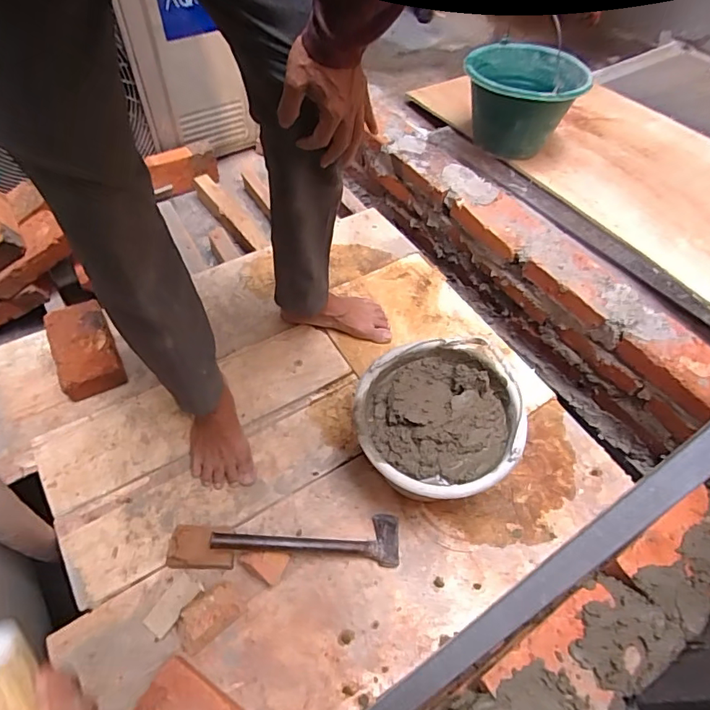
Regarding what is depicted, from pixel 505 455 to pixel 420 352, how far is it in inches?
8.14

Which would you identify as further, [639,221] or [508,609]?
[639,221]

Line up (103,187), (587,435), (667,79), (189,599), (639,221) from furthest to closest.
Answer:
(667,79)
(639,221)
(587,435)
(189,599)
(103,187)

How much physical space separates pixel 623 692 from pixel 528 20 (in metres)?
1.81

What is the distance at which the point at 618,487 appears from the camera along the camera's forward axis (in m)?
0.82

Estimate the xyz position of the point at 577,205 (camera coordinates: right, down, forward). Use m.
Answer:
(0.478, -0.320, 1.047)

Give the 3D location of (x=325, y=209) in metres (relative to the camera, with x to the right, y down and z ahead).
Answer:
(-0.045, -0.217, 0.732)

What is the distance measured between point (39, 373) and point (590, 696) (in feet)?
3.22

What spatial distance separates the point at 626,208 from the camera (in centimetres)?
102.6

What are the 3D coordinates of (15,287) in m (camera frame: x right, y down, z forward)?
(-0.661, -0.131, 0.952)

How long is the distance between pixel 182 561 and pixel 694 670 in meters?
0.62

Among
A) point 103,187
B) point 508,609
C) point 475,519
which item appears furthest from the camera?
point 475,519

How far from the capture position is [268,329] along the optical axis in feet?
3.26

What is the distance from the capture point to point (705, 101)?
4.408 ft

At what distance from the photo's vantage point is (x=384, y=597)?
2.343 feet

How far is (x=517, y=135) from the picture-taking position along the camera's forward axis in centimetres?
105.8

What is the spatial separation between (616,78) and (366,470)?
1456mm

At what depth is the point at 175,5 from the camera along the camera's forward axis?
3.428 feet

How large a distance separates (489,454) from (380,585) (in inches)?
9.96

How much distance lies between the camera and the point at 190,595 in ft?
2.29

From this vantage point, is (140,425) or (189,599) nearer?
(189,599)

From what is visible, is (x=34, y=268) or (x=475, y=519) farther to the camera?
(x=34, y=268)

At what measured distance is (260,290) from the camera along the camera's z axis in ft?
3.45
